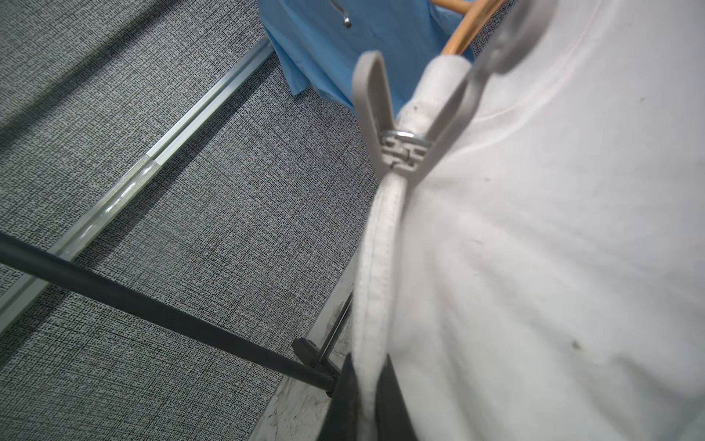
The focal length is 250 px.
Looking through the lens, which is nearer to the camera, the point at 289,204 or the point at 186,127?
the point at 186,127

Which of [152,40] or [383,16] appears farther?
[152,40]

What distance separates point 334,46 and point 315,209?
1.168 ft

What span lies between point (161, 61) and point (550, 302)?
0.668 m

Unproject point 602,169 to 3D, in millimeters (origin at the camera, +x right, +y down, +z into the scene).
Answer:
(94, -20, 96)

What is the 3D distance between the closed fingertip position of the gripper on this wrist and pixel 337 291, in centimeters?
55.3

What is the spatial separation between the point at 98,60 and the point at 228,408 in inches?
27.43

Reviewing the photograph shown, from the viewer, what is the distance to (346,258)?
0.727m

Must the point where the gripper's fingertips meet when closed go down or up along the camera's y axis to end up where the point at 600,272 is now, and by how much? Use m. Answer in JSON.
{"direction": "up", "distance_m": 0.034}

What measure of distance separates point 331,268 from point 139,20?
62.2cm

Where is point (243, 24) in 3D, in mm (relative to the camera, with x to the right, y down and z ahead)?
(-260, -417, 546)

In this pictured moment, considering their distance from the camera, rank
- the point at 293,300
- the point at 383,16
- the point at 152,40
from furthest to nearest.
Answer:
the point at 293,300 → the point at 152,40 → the point at 383,16

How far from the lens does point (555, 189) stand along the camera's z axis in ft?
0.326

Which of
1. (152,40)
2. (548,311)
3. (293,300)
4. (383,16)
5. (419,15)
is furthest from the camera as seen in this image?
(293,300)

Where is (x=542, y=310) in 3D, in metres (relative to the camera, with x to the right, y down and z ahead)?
(0.067, 0.029, 0.090)

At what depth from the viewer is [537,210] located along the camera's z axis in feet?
0.324

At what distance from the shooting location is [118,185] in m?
0.429

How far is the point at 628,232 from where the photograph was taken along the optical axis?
0.287 ft

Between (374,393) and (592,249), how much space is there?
0.091 metres

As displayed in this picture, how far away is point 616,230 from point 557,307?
3.4cm

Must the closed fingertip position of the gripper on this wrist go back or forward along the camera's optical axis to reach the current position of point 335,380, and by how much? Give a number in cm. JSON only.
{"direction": "forward", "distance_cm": 34.0}

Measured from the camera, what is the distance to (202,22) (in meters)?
0.503

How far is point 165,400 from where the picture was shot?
508mm

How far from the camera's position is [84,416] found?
44.0cm

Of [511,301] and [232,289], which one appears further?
[232,289]

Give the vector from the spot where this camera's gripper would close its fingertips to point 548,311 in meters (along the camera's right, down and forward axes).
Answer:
(0.068, -0.021, -0.006)

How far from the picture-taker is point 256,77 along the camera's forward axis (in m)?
0.569
